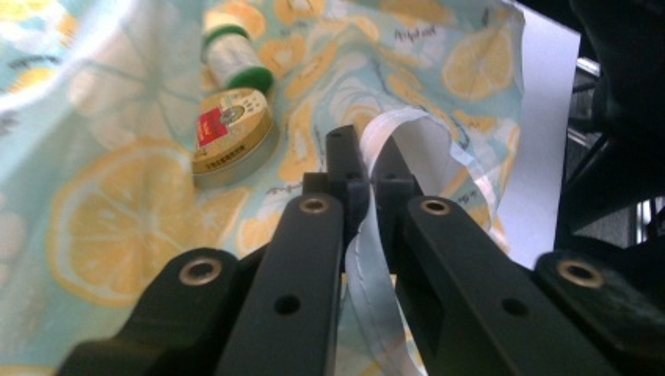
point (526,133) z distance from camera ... 319 millimetres
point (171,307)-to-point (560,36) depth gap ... 350 millimetres
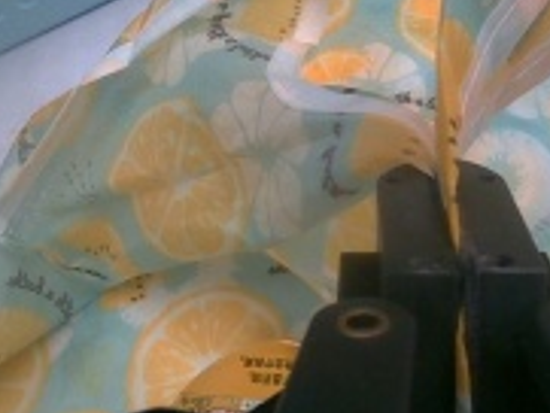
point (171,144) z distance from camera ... 196 millimetres
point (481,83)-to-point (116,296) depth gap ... 119 millimetres
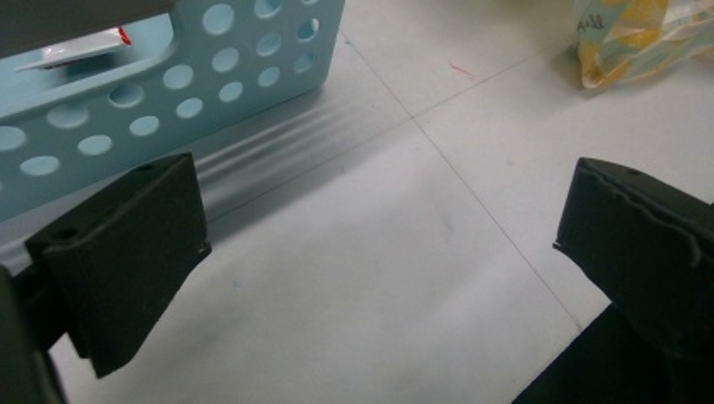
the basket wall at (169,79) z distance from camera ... 106 millimetres
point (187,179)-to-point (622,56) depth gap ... 101 millimetres
